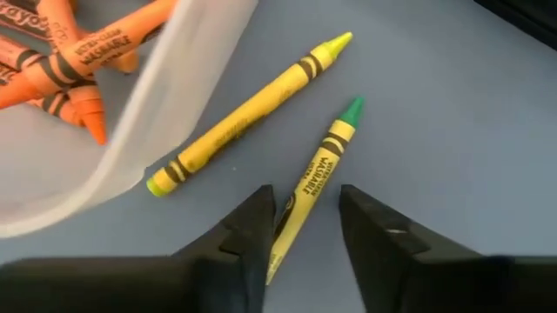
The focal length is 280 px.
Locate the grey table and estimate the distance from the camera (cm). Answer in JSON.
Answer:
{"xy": [452, 130], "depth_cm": 10.9}

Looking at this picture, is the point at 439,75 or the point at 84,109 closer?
the point at 84,109

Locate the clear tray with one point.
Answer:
[165, 130]

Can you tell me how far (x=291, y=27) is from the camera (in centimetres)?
10.3

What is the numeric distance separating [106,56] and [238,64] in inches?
1.63

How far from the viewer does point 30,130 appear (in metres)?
0.095

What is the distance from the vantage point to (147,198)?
0.102m

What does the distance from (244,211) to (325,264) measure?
45 mm

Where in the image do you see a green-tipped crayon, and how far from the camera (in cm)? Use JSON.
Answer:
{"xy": [318, 177], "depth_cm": 10.2}

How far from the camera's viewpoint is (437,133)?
0.355 ft

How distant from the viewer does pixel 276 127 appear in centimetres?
10.4

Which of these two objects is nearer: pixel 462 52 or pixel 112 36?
pixel 112 36

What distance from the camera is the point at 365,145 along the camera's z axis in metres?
0.107

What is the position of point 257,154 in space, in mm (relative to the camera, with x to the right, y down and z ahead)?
(-8, -1, 104)

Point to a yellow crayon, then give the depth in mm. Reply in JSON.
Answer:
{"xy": [248, 113], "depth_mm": 100}

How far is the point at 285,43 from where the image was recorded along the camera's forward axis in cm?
10.3

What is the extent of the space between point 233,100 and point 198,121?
0.049ft

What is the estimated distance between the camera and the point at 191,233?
0.340 feet

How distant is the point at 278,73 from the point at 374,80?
0.036 metres

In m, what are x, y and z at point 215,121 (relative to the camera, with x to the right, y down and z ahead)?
(-0.023, -0.013, 0.104)
